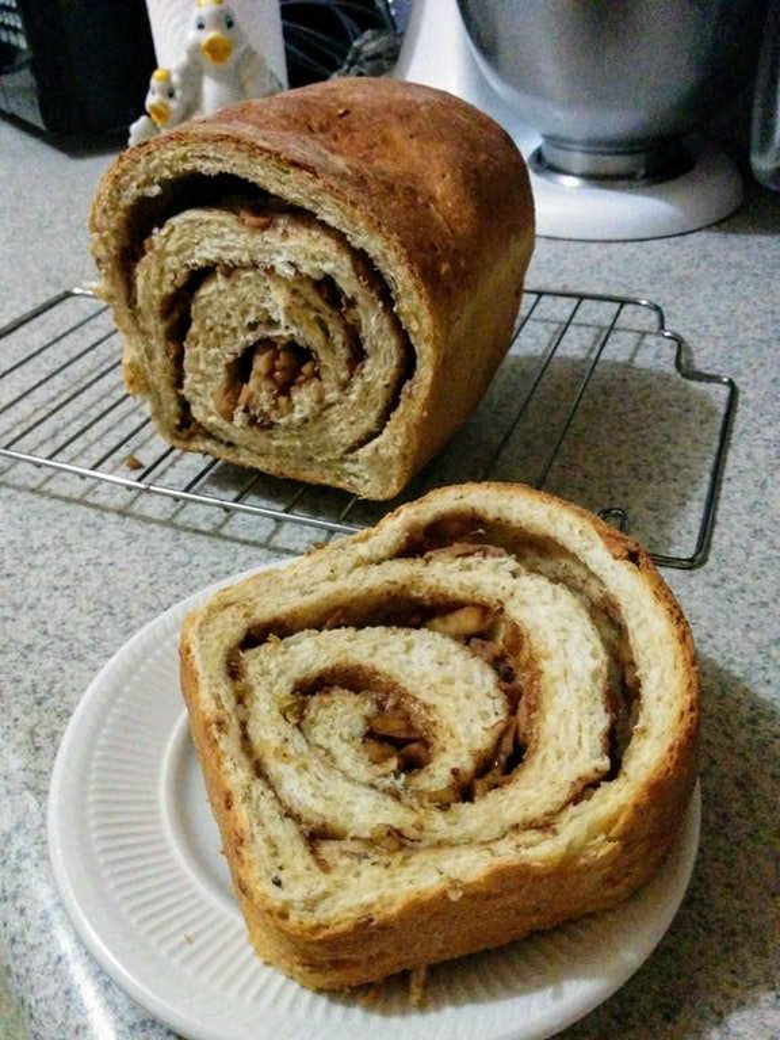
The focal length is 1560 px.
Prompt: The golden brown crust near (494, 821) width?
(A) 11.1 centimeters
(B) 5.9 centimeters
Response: (A)

